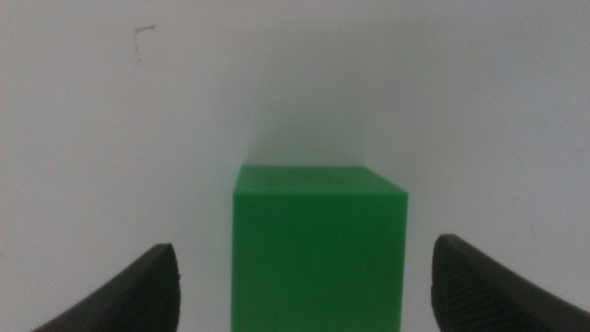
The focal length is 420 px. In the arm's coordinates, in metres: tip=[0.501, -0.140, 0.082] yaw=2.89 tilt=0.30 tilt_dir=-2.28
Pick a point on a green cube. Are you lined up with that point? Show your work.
Green cube: pixel (320, 215)
Going straight down, the gripper lands at: (300, 257)
Error right in the image ≈ 0.007 m
Error up in the image ≈ 0.013 m
Image right, in the arm's axes = (cos(yaw), sin(yaw)) = (cos(2.89), sin(2.89)) = (-0.969, 0.249)
Image up, in the arm's axes = (-sin(yaw), cos(yaw)) = (-0.249, -0.969)
Move = error right × image right + error up × image up = 0.007 × (-0.969, 0.249) + 0.013 × (-0.249, -0.969) = (-0.010, -0.011) m
Goal = tip + move = (0.501, -0.140) + (-0.010, -0.011) = (0.491, -0.151) m
Distance to move = √((-0.010)² + (-0.011)²) = 0.015 m
Lined up (within 0.02 m)? 0.015 < 0.02, so yes
